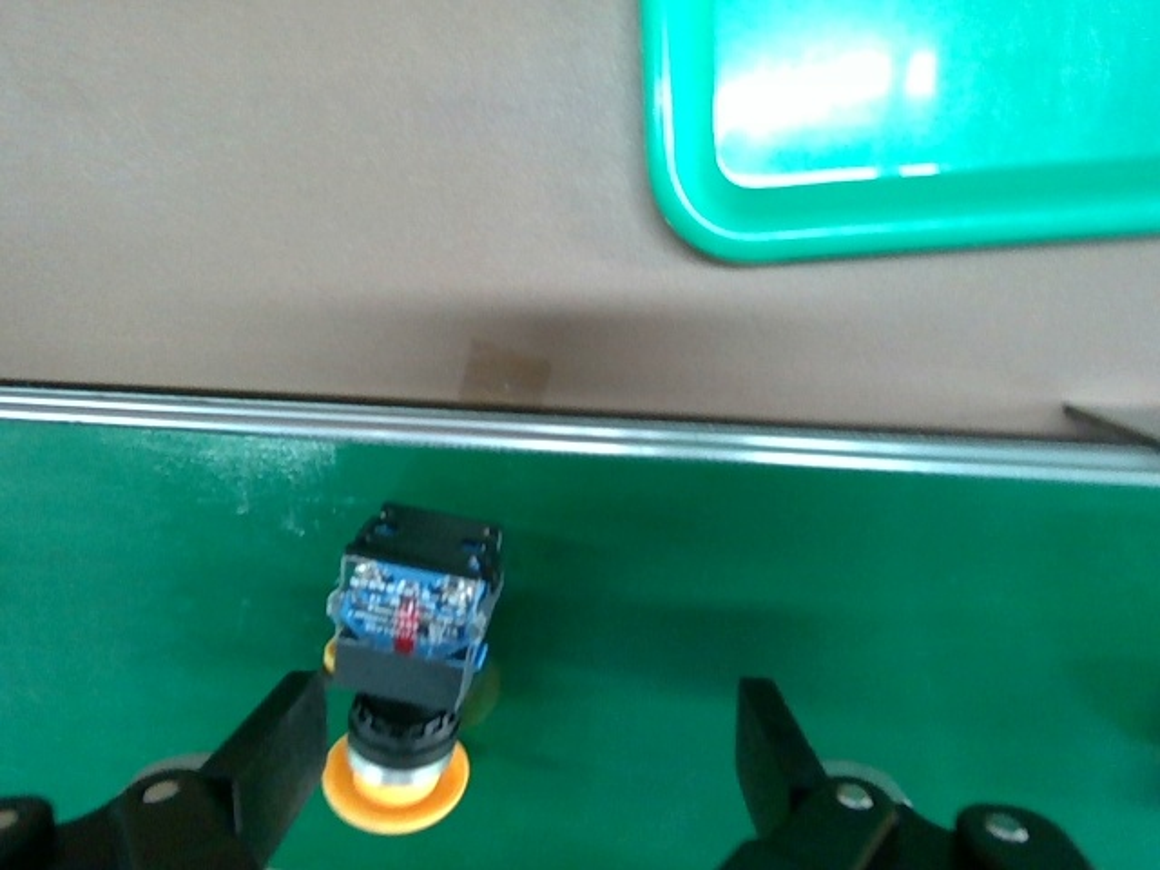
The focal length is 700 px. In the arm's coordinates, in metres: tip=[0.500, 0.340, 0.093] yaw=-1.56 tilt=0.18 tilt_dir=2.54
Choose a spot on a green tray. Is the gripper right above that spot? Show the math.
Green tray: at (823, 127)
Spot straight below the gripper: (555, 628)
Offset right in the image ≈ 0.076 m
Offset up in the image ≈ 0.135 m
Image right, in the arm's axes = (cos(yaw), sin(yaw)) = (cos(-1.56), sin(-1.56)) = (0.011, -1.000)
Image up, in the arm's axes = (-sin(yaw), cos(yaw)) = (1.000, 0.011)
Move = offset right × image right + offset up × image up = 0.076 × (0.011, -1.000) + 0.135 × (1.000, 0.011) = (0.136, -0.075) m
New position = tip + move = (0.500, 0.340) + (0.136, -0.075) = (0.636, 0.265) m
Length of the move = √(0.136² + (-0.075)²) = 0.155 m
Lined up (within 0.02 m)? 0.155 ≥ 0.02, so no
